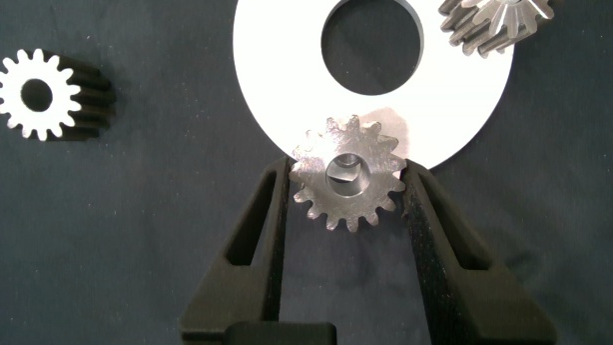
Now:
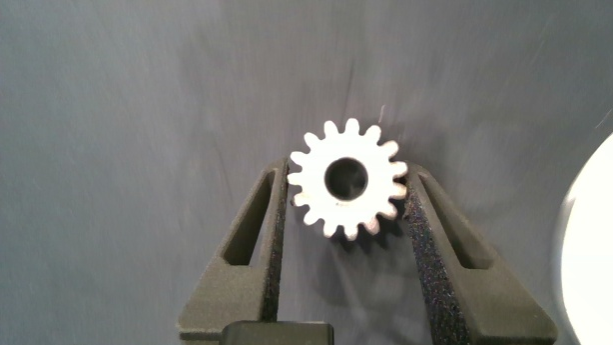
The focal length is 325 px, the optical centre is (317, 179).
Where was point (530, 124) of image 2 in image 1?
[185, 17]
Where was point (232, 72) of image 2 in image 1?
out of view
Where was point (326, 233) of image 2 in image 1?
[30, 136]
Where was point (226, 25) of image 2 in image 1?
out of view
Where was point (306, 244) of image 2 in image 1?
[70, 166]
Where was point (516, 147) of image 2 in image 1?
[183, 37]
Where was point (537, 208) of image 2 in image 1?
[216, 76]
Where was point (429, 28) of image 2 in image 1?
out of view
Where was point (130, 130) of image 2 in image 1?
out of view
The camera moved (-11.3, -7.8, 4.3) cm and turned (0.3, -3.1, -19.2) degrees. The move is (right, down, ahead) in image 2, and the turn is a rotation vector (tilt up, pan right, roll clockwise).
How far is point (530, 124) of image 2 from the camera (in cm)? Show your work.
Match in image 1: (185, 17)
Lens distortion: small
Corrected for the turn = (185, 17) rotated by (-0.3, 3.1, 19.2) degrees = (264, -9)
Shift in x = 264 - 530 = -266 px
Pixels from centre = 264 - 317 = -53 px
Depth = (focal length · move right - pixels from centre · move ahead) / shift = (325 · (-11.3) - (-53) · 4.3) / (-266) = (-3672.5 - (-227.9)) / (-266) = -3444.6 / (-266) = 12.9 cm
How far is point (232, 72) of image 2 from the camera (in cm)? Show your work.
Match in image 1: out of view, so can't triangulate
Estimated depth ≈ 14.0 cm
